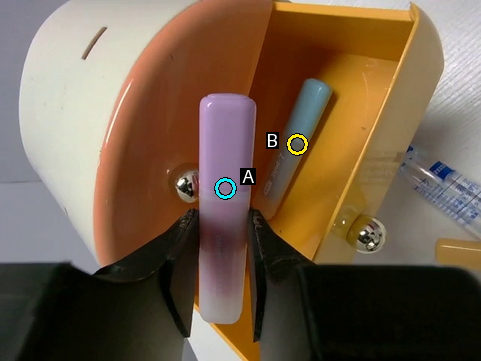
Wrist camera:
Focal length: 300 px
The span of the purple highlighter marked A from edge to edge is 0.02 metres.
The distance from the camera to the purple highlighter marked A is 0.13 metres.
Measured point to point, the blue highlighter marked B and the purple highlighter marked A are 0.11 metres apart.
